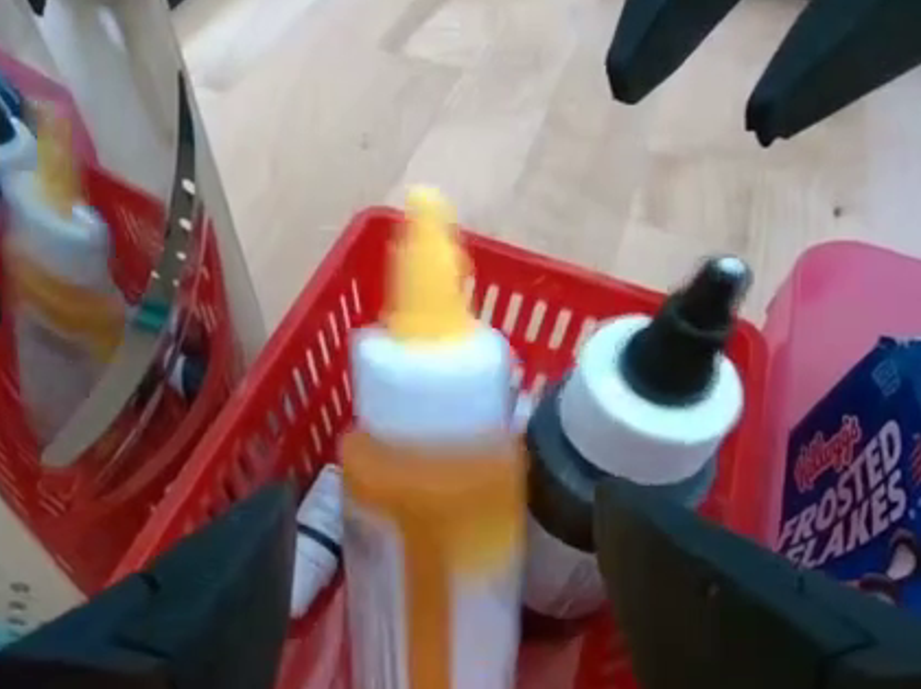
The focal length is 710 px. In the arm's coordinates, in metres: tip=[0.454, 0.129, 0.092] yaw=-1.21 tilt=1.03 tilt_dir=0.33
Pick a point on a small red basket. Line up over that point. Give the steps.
Small red basket: at (324, 394)
Going straight down, the gripper lands at: (400, 680)
Offset right in the image ≈ -0.022 m
Offset up in the image ≈ 0.067 m
Image right, in the arm's axes = (cos(yaw), sin(yaw)) = (cos(-1.21), sin(-1.21)) = (0.353, -0.936)
Image up, in the arm's axes = (-sin(yaw), cos(yaw)) = (0.936, 0.353)
Move = offset right * image right + offset up * image up = -0.022 * (0.353, -0.936) + 0.067 * (0.936, 0.353) = (0.055, 0.044) m
Target = tip + move = (0.454, 0.129) + (0.055, 0.044) = (0.509, 0.173) m
Distance to move = sqrt(0.055^2 + 0.044^2) = 0.070 m
Already lined up (within 0.02 m)? 0.070 >= 0.02, so no
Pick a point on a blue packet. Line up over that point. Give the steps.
Blue packet: at (895, 493)
Going straight down, the gripper lands at: (400, 680)
Offset right in the image ≈ 0.103 m
Offset up in the image ≈ 0.022 m
Image right, in the arm's axes = (cos(yaw), sin(yaw)) = (cos(-1.21), sin(-1.21)) = (0.353, -0.936)
Image up, in the arm's axes = (-sin(yaw), cos(yaw)) = (0.936, 0.353)
Move = offset right * image right + offset up * image up = 0.103 * (0.353, -0.936) + 0.022 * (0.936, 0.353) = (0.057, -0.089) m
Target = tip + move = (0.454, 0.129) + (0.057, -0.089) = (0.511, 0.040) m
Distance to move = sqrt(0.057^2 + (-0.089)^2) = 0.106 m
Already lined up (within 0.02 m)? 0.106 >= 0.02, so no
